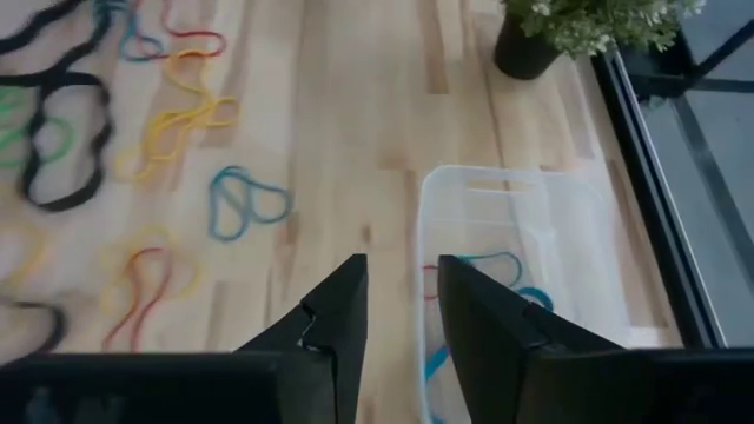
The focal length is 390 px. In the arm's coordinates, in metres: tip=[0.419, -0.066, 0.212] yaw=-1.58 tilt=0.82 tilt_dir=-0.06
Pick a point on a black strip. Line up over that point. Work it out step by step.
Black strip: pixel (692, 312)
Where the gripper would land: (373, 354)
Gap right in the image ≈ 0.277 m
Gap up in the image ≈ 0.034 m
Image right, in the arm's axes = (cos(yaw), sin(yaw)) = (cos(-1.58), sin(-1.58)) = (-0.009, -1.000)
Image up, in the arm's axes = (-sin(yaw), cos(yaw)) = (1.000, -0.009)
Move = gap right × image right + gap up × image up = 0.277 × (-0.009, -1.000) + 0.034 × (1.000, -0.009) = (0.032, -0.277) m
New position = tip + move = (0.419, -0.066) + (0.032, -0.277) = (0.451, -0.343) m
Distance to move = √(0.032² + (-0.277)²) = 0.279 m
Lined up before moving (within 0.02 m)? 0.279 ≥ 0.02, so no
